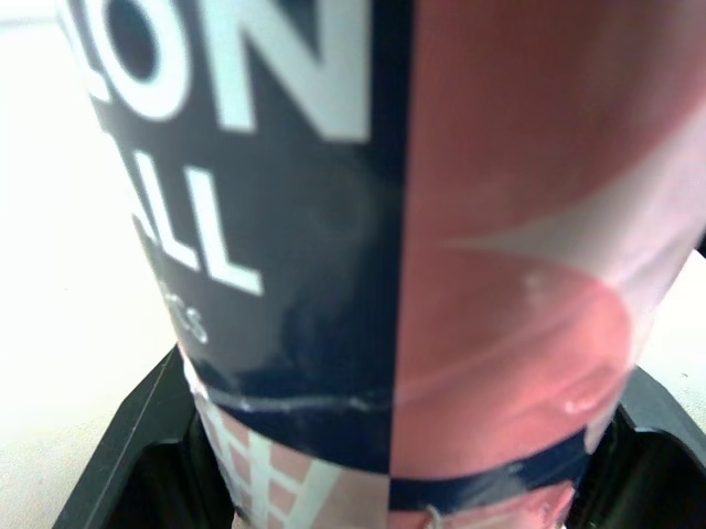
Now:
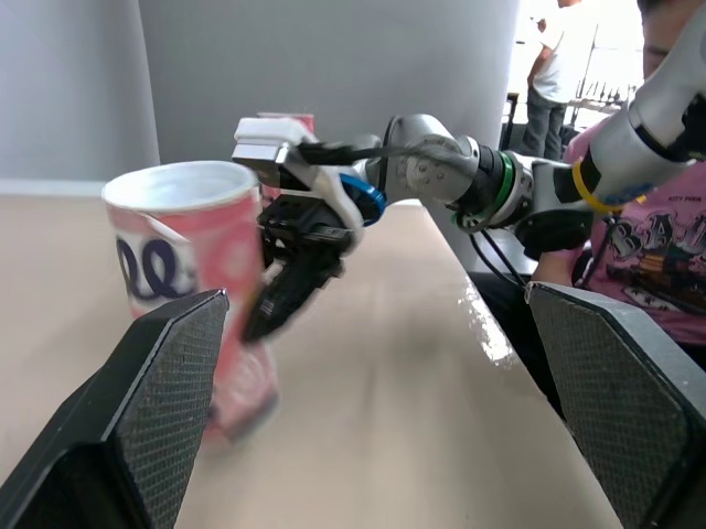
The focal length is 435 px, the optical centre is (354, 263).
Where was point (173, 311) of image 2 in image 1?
on the gripper
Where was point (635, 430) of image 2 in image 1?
on the gripper
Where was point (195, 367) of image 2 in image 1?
on the gripper
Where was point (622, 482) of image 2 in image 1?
on the gripper
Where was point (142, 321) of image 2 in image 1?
on the gripper
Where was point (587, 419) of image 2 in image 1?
on the gripper
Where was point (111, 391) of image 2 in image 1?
on the gripper
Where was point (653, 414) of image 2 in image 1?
on the gripper
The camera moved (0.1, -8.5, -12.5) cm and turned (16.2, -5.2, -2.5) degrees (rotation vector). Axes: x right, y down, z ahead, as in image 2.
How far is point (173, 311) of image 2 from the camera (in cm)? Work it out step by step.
Match in image 1: it moves with the camera, so can't triangulate
Estimated depth ~ 8.3 cm
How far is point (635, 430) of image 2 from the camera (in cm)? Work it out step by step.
Match in image 1: it moves with the camera, so can't triangulate
Estimated depth ~ 6.5 cm
